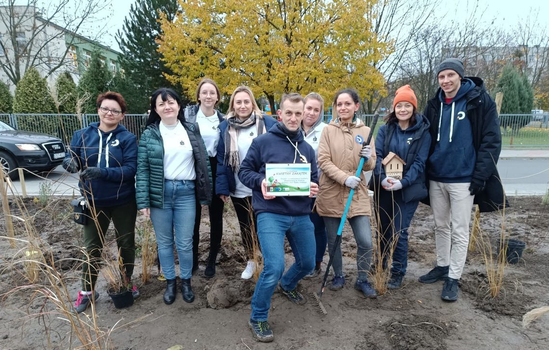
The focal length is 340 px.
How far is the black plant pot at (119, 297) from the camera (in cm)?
305.5
